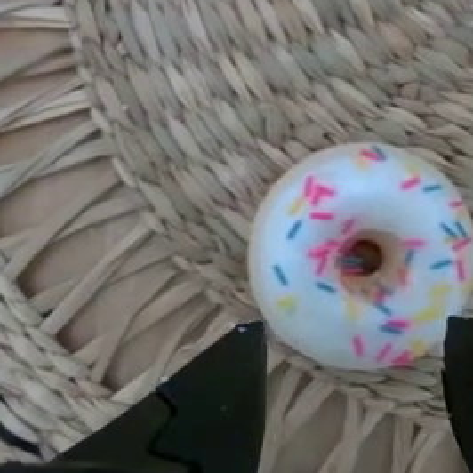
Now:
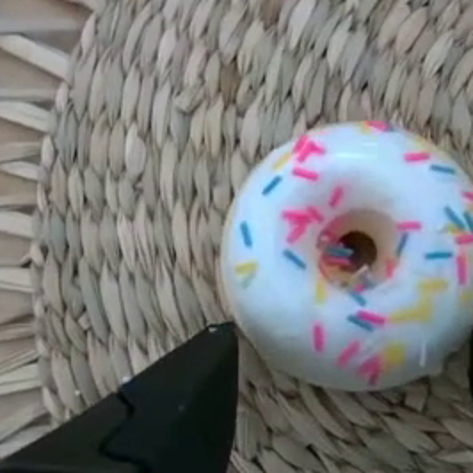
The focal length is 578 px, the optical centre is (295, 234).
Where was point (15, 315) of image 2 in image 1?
[56, 48]
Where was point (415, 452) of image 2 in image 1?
[411, 130]
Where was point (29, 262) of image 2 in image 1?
[61, 1]
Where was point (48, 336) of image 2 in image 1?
[91, 64]
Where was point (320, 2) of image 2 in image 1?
out of view
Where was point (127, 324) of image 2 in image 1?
[160, 48]
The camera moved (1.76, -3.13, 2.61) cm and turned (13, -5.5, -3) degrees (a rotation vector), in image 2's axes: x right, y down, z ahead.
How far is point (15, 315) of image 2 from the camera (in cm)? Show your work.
Same point in image 1: (56, 48)
Lens distortion: small
Corrected for the turn = (56, 48) rotated by (-13, 5.5, 3) degrees = (134, 179)
Disparity in y = 179 − 315 = -136 px
Pixels from centre = 179 − 234 = -55 px
Depth = (focal length × move down − pixels from centre × move ahead) / disparity = (578 × (-3.13) − (-55) × 2.61) / (-136) = (-1809.14 − (-143.55)) / (-136) = -1665.59 / (-136) = 12.2 cm
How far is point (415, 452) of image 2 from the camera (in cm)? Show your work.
Same point in image 1: (411, 130)
Lens distortion: small
Corrected for the turn = (411, 130) rotated by (-13, 5.5, 3) degrees = (470, 269)
Disparity in y = 269 − 452 = -183 px
Pixels from centre = 269 − 234 = 35 px
Depth = (focal length × move down − pixels from centre × move ahead) / disparity = (578 × (-3.13) − 35 × 2.61) / (-183) = (-1809.14 − 91.35) / (-183) = -1900.49 / (-183) = 10.4 cm
